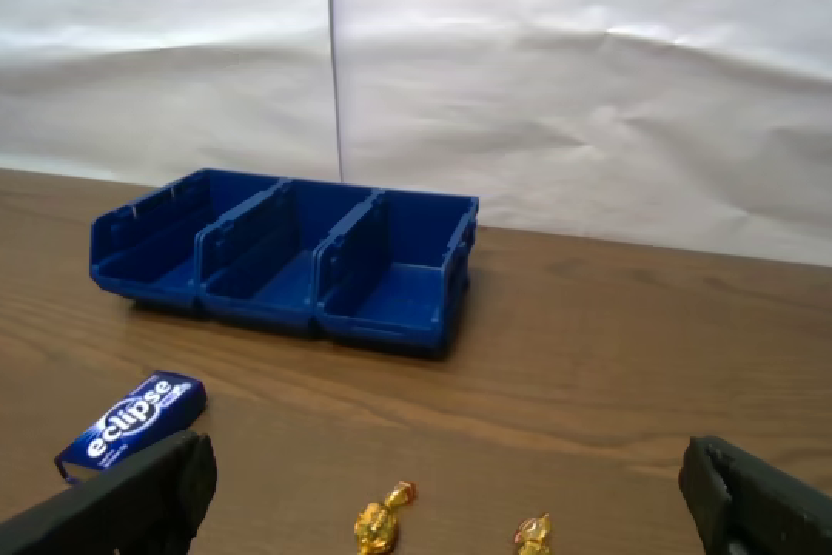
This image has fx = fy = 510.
Is your hand currently to the right of the blue tray seen at column 296, row 255? Return a boolean. -> true
Tell me whether the blue tray seen at column 296, row 255 is left or right of the blue candy pack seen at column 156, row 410 in the image. -> right
From the camera's point of view, does the blue candy pack need to move closer or farther to get to the blue tray seen at column 296, row 255? -> farther
Toward the blue tray seen at column 296, row 255 in the image: is the blue candy pack moved up or down? -> up
